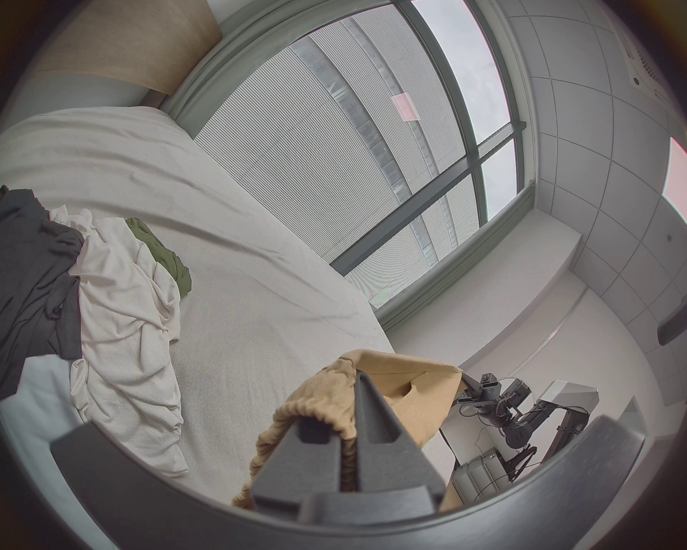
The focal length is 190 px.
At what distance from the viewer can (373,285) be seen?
5.860 ft

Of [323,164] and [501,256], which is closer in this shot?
[323,164]

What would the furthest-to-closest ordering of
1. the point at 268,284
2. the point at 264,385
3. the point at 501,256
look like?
the point at 501,256 > the point at 268,284 > the point at 264,385

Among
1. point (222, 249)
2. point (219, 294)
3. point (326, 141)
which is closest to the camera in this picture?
point (219, 294)

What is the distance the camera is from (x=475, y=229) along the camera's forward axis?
1.86m

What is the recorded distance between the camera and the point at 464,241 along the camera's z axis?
1.83 metres

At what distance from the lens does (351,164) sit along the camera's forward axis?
1143 millimetres

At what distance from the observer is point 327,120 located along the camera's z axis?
0.92m

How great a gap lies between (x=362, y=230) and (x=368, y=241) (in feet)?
0.34

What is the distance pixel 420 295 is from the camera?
77.94 inches

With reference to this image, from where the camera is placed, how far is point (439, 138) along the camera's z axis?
1186mm

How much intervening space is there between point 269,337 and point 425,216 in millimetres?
1573

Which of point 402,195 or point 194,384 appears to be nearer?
point 194,384

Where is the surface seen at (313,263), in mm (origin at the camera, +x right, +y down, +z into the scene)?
(-159, -61, 1028)

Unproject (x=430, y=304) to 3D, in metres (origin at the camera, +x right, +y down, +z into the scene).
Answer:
(1.065, 0.360, 2.082)

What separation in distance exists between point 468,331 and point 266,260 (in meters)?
2.05

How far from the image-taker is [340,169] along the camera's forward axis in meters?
1.14

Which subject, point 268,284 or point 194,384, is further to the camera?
point 268,284

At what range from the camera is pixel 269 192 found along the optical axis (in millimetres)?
1049

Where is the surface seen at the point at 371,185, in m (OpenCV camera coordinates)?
(0.219, -0.659, 1.286)

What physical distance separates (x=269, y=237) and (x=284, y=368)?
549 millimetres

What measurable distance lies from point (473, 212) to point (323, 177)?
1665 millimetres

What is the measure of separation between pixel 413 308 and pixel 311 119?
203.9 centimetres
